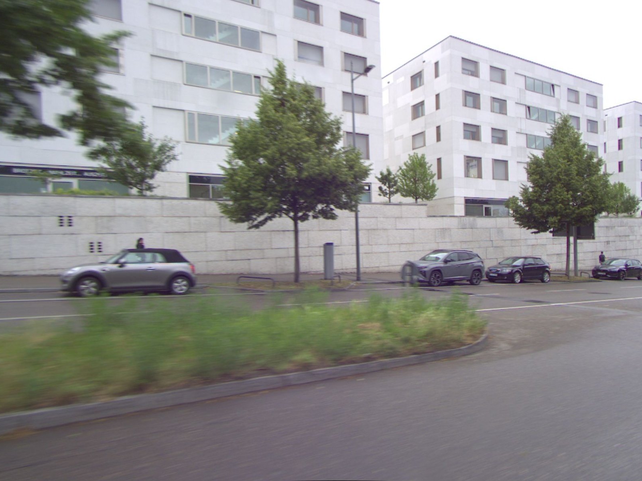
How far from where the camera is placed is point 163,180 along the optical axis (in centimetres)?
2420

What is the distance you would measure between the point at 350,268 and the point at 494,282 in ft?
27.9

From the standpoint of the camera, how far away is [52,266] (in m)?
17.6

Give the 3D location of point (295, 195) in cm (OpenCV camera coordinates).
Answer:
(-114, -196, 1796)

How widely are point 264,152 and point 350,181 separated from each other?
134 inches

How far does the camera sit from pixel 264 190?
15.8m

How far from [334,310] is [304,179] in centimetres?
806

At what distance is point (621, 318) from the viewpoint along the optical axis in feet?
28.1

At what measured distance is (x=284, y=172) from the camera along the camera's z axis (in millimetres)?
14506

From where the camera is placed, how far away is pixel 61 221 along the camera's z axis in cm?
1778

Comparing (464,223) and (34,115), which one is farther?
(464,223)

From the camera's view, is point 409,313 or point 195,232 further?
point 195,232

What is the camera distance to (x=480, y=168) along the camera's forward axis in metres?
37.0

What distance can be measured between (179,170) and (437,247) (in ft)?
58.7

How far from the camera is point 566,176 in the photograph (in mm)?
22734

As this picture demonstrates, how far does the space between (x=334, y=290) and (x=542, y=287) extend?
33.2ft

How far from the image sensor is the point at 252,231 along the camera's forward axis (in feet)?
71.1

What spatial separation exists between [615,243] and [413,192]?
2401 cm

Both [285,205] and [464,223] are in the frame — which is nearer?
[285,205]

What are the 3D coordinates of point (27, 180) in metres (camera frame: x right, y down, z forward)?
(-15.16, -2.96, 21.32)

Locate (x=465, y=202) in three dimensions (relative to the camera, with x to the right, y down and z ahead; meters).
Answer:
(13.51, -3.40, 36.34)

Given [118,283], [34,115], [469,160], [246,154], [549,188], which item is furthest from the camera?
[469,160]

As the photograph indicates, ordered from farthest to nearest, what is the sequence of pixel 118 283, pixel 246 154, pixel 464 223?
pixel 464 223 > pixel 246 154 > pixel 118 283
